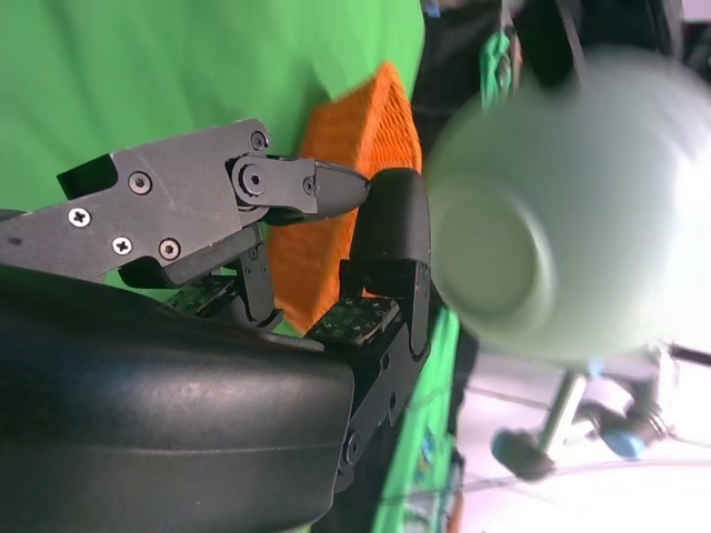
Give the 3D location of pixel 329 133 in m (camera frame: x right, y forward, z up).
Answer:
(-0.030, 0.407, 0.124)

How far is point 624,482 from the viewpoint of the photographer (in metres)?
1.552

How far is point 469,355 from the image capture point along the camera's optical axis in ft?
4.058

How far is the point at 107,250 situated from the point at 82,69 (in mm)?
183

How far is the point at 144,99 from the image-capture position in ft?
0.831

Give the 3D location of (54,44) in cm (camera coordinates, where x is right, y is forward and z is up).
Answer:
(-14.3, 19.9, 10.3)

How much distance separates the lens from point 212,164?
0.349 ft

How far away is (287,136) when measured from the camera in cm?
40.4

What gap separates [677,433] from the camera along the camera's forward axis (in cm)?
147.5

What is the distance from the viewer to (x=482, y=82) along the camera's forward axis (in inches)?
40.08

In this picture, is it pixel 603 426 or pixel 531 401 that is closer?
pixel 603 426

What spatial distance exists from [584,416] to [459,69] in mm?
1198

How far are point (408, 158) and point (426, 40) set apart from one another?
0.691 metres

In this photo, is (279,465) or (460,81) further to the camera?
(460,81)

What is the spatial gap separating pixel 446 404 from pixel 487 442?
801 mm

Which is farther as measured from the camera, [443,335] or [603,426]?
[603,426]

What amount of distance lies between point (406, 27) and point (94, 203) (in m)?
0.707

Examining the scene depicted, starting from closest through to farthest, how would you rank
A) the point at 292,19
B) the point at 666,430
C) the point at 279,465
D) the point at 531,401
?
the point at 279,465
the point at 292,19
the point at 666,430
the point at 531,401

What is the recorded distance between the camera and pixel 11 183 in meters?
0.188

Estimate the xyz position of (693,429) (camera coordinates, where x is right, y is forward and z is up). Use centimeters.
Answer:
(114.3, 146.5, -56.5)

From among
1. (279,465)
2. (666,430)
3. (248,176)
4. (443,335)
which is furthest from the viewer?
(666,430)

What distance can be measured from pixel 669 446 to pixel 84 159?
1.915 metres

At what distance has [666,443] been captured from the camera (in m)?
1.509
